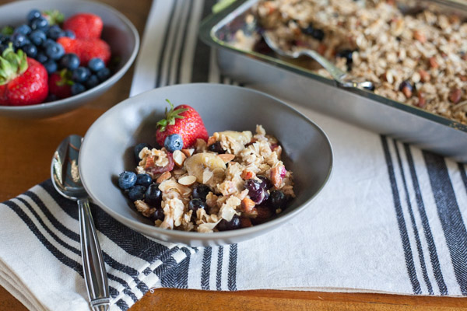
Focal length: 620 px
> Report the point-to-point distance between the point at (x=373, y=70) and the gray ceramic bowl at (x=216, y=118). [inches]
About 5.8 in
> Please report the distance between the lens and the strawberry at (x=86, y=49). [inches]
About 20.8 in
> dist the silver spoon at (x=321, y=61) to the point at (x=127, y=193)? [inches]
About 8.1 in
> camera to the whole strawberry with green leaves at (x=181, y=125) distance pls
[inches]
About 16.8 in
> the depth at the gray ceramic bowl at (x=216, y=118)? [inches]
About 18.3 in
> Camera distance of the silver spoon at (x=321, y=61)? [inches]
About 20.4 in
> What's the distance to the point at (x=408, y=200) from the camera position? [inches]
About 18.2 in
